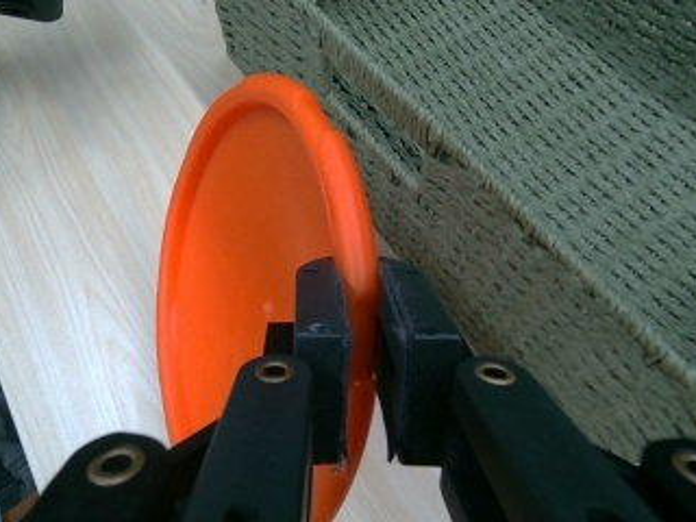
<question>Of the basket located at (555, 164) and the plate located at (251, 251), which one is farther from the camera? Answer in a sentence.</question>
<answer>Of the plate located at (251, 251) and the basket located at (555, 164), the one sitting further away is the basket.</answer>
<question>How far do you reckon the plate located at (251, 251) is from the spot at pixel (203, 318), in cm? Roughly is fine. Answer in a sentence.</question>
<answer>A string stretched from the plate located at (251, 251) to the spot at pixel (203, 318) would measure 5 cm.</answer>
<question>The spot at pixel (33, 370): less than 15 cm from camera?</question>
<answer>no</answer>
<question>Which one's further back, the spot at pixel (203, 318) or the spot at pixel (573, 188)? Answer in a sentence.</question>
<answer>Measured from the camera, the farther of the spot at pixel (203, 318) and the spot at pixel (573, 188) is the spot at pixel (573, 188).</answer>
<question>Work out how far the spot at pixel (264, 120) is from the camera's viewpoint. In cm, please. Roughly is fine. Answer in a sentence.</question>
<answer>The spot at pixel (264, 120) has a depth from the camera of 18 cm.</answer>
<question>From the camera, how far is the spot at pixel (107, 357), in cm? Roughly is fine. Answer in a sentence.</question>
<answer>From the viewpoint of this photo, the spot at pixel (107, 357) is 28 cm away.</answer>
